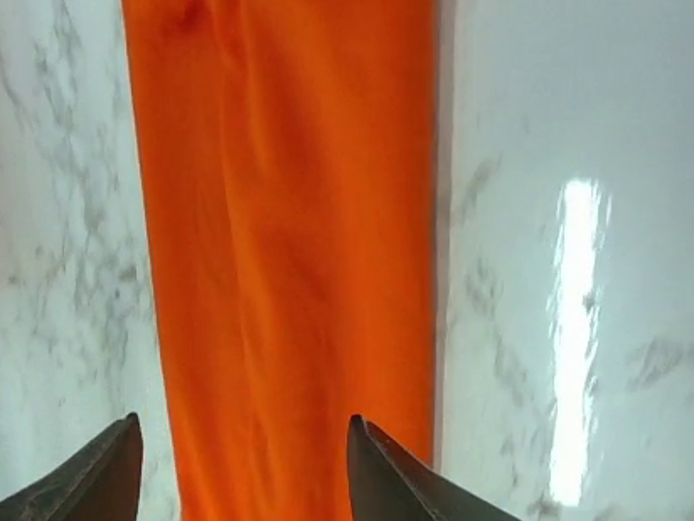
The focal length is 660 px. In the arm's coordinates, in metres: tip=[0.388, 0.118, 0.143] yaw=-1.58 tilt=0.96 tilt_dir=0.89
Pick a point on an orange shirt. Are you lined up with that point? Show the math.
Orange shirt: pixel (282, 51)
Where the gripper would land, going straight down: (522, 316)
Error right in the picture ≈ -0.104 m
Error up in the picture ≈ 0.093 m
Picture right, in the arm's axes = (cos(yaw), sin(yaw)) = (cos(-1.58), sin(-1.58)) = (-0.009, -1.000)
Picture up, in the arm's axes = (-sin(yaw), cos(yaw)) = (1.000, -0.009)
Move = error right × picture right + error up × picture up = -0.104 × (-0.009, -1.000) + 0.093 × (1.000, -0.009) = (0.094, 0.103) m
Target = tip + move = (0.388, 0.118) + (0.094, 0.103) = (0.482, 0.221) m
Distance to move = √(0.094² + 0.103²) = 0.139 m
Lined up (within 0.02 m)? 0.139 ≥ 0.02, so no
